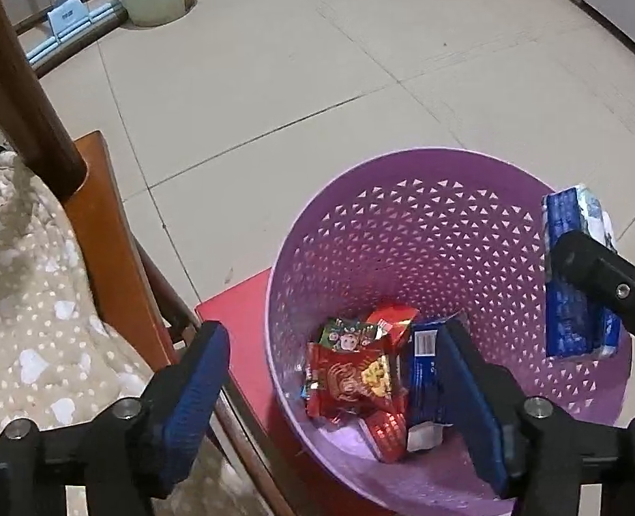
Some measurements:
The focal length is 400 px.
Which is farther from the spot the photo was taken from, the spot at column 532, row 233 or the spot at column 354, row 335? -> the spot at column 354, row 335
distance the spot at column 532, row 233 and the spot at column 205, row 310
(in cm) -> about 33.8 centimeters
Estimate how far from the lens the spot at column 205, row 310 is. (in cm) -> about 43.3 centimeters
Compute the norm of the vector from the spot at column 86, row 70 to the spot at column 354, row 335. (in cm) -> about 97.2 centimeters
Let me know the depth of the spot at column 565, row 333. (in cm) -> about 14.6 centimeters
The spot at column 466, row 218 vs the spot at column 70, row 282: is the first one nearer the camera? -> no
